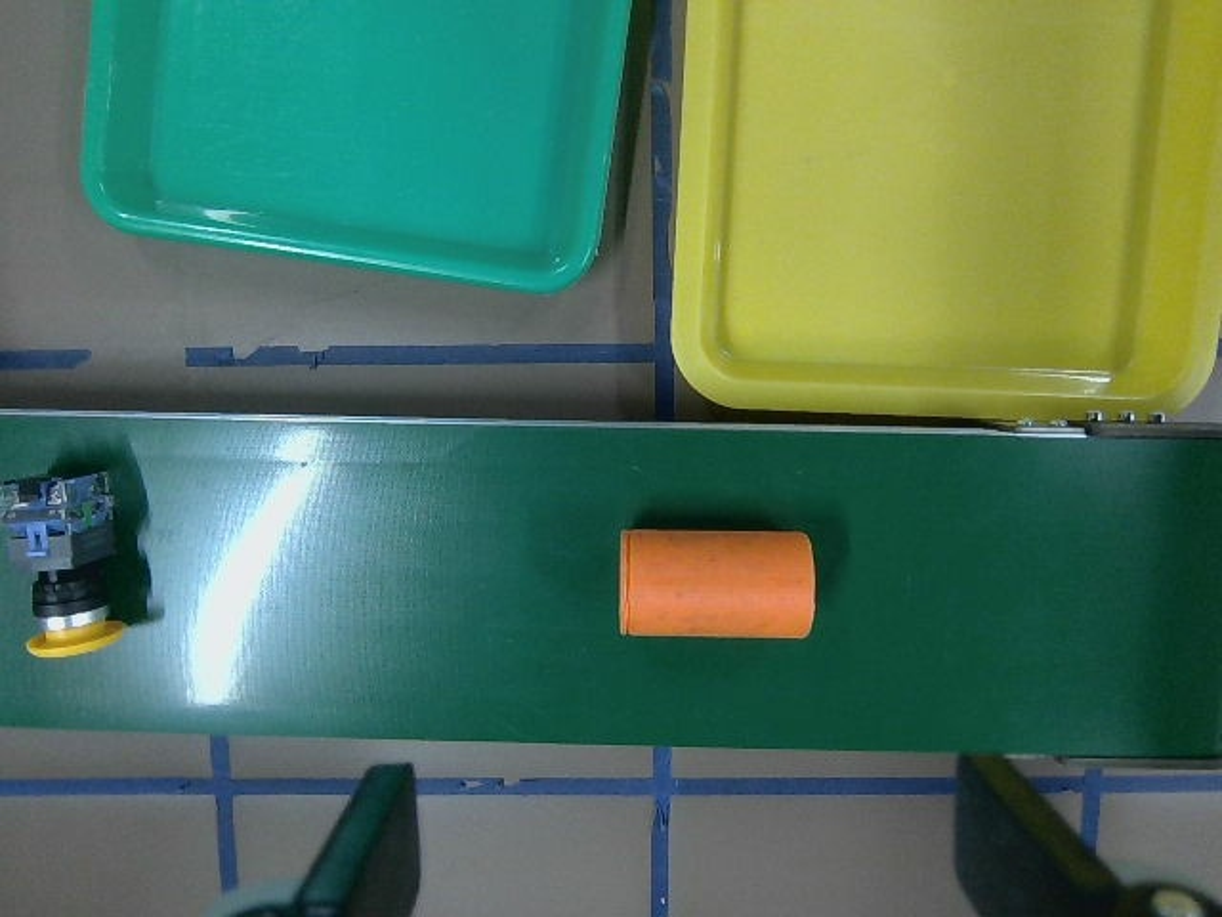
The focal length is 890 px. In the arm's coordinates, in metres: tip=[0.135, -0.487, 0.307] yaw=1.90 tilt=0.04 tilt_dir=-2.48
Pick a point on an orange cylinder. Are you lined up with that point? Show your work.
Orange cylinder: pixel (690, 583)
Spot straight below the gripper: (653, 561)
Error right in the picture ≈ 0.015 m
Error up in the picture ≈ -0.009 m
Picture right, in the arm's axes = (cos(yaw), sin(yaw)) = (cos(1.90), sin(1.90)) = (-0.323, 0.946)
Picture up, in the arm's axes = (-sin(yaw), cos(yaw)) = (-0.946, -0.323)
Move = error right * picture right + error up * picture up = 0.015 * (-0.323, 0.946) + (-0.009) * (-0.946, -0.323) = (0.004, 0.017) m
Target = tip + move = (0.135, -0.487) + (0.004, 0.017) = (0.139, -0.470) m
Distance to move = sqrt(0.004^2 + 0.017^2) = 0.017 m
Lined up (within 0.02 m)? 0.017 < 0.02, so yes
